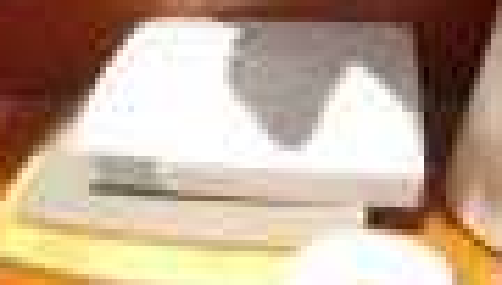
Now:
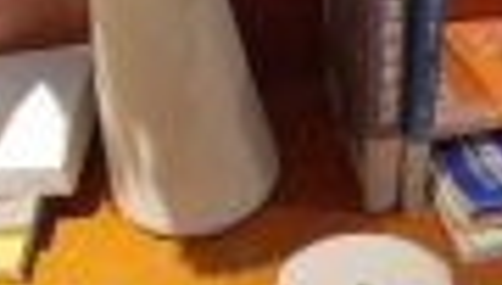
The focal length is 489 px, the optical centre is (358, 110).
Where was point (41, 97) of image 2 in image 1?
[363, 83]
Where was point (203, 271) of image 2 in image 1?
out of view
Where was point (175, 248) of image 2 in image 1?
out of view
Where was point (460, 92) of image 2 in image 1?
out of view
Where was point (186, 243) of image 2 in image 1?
out of view
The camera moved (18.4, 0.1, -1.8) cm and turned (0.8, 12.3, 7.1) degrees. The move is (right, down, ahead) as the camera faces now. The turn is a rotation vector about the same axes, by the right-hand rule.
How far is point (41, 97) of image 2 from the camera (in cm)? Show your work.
Same point in image 1: (363, 83)
Lens distortion: too large to triangulate
Estimated depth ≈ 32.8 cm
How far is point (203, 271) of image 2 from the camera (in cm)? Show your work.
Same point in image 1: out of view, so can't triangulate
Estimated depth ≈ 29.1 cm
